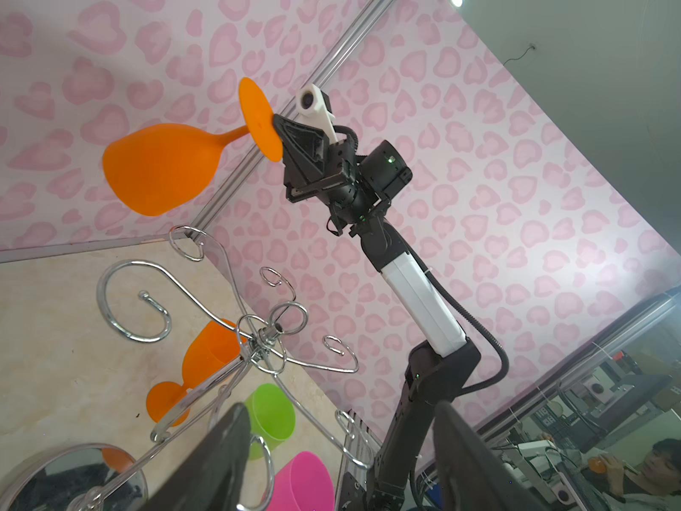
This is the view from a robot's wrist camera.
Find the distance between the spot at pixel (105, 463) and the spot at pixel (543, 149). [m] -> 1.053 m.
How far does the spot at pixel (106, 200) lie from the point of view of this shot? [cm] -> 55.9 cm.
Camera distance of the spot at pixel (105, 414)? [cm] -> 40.8 cm.
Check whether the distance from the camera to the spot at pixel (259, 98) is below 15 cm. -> No.
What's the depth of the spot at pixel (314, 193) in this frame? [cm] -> 38.4 cm.
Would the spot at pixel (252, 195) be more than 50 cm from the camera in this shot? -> Yes.
